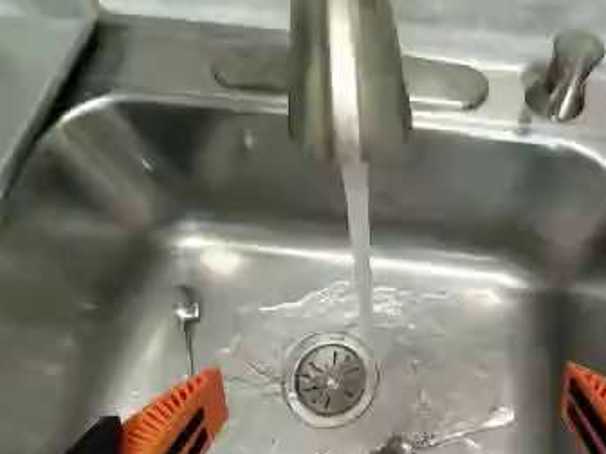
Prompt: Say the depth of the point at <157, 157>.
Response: 51 centimeters

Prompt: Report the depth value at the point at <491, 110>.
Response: 38 centimeters

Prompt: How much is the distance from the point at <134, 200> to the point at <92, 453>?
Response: 44 centimeters

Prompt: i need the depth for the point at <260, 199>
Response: 53 centimeters

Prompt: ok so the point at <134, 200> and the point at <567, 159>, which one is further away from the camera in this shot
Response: The point at <134, 200>

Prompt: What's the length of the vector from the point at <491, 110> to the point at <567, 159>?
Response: 8 centimeters

